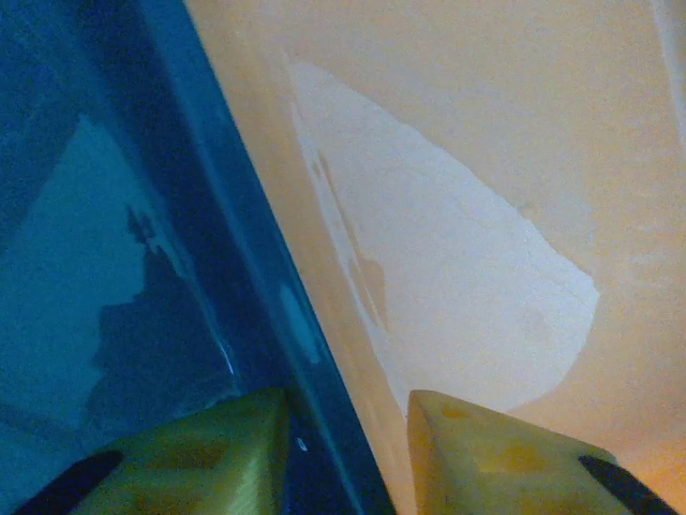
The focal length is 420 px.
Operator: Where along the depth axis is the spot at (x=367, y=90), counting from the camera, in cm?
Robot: Approximately 12.3cm.
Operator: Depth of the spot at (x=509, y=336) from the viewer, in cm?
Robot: 14.7cm or so.
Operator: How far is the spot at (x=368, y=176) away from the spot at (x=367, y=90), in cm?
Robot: Around 2.5cm, point to point.
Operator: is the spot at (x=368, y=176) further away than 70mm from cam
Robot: Yes
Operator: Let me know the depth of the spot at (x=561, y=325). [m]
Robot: Roughly 0.154m.
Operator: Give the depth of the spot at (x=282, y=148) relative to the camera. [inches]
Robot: Its depth is about 4.6in.
